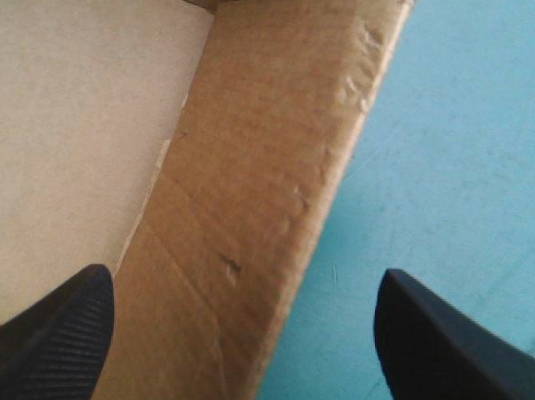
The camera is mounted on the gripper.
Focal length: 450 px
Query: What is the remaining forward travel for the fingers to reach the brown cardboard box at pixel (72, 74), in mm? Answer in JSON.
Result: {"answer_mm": 117}
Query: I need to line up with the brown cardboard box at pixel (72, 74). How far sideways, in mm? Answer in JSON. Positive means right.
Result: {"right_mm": -81}
